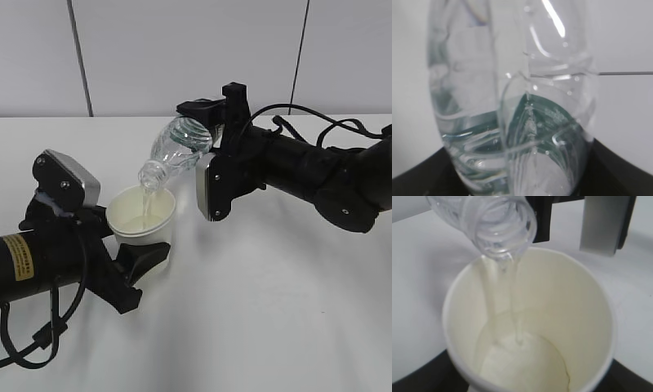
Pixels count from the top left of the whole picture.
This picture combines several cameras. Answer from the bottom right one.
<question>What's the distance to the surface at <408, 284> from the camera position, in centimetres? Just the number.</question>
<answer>25.5</answer>
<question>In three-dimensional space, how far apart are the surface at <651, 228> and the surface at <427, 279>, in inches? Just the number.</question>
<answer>16.2</answer>
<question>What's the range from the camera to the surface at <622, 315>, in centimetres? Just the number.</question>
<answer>23.5</answer>
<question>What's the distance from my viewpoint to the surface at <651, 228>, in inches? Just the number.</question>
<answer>15.5</answer>
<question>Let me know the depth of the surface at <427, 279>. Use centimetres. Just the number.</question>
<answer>26.3</answer>
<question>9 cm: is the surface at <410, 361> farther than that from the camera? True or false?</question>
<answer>true</answer>
